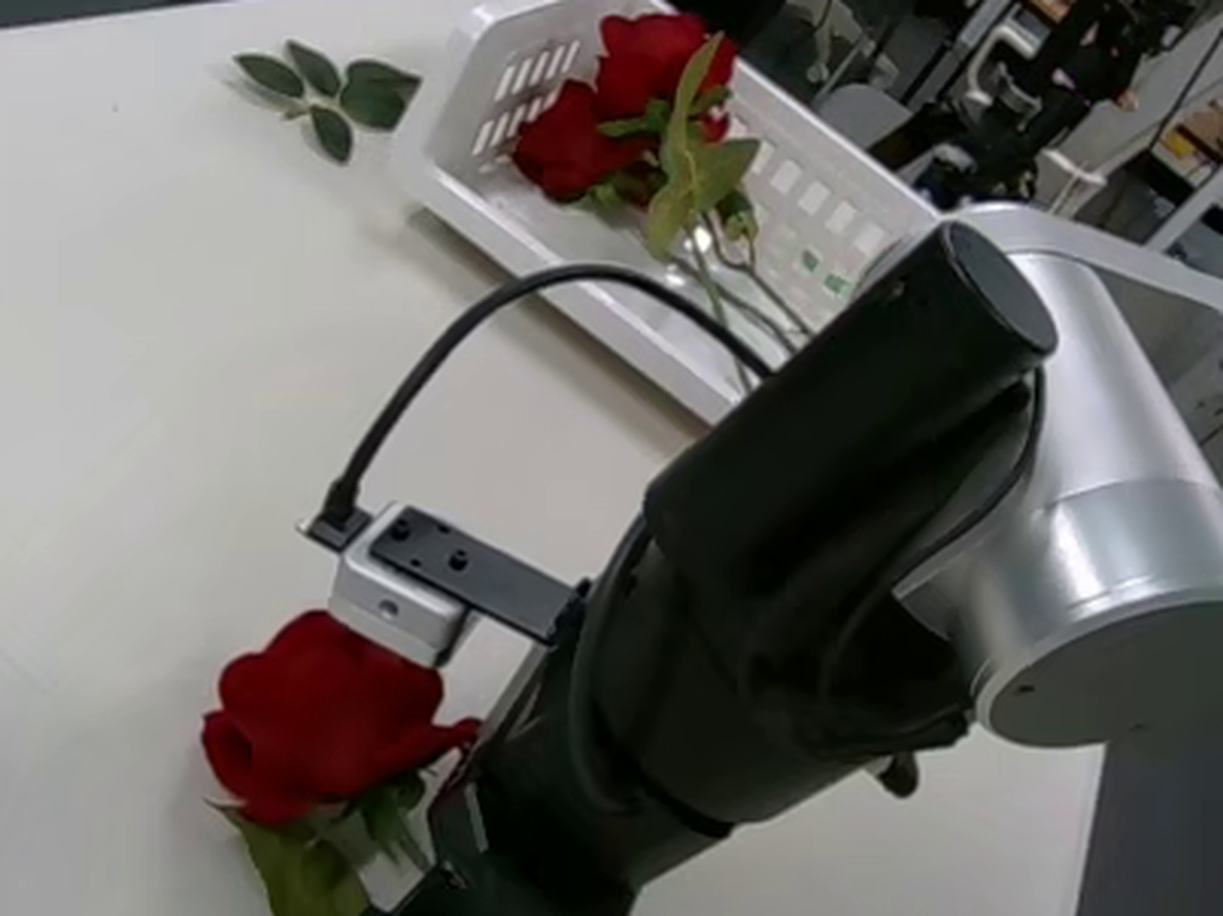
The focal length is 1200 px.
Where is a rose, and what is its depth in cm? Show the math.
Location: (317, 714)
Edges: (283, 630), (366, 792)
Span in the image = √((366 − 283)² + (792 − 630)²) = 182 px
Physical span ≈ 6.2 cm
Depth = focal length × physical span / span in the image = 1200 × 6.2 / 182 = 40.9 cm
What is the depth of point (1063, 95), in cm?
122.1
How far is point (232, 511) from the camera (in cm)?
49.8
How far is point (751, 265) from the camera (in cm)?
85.6
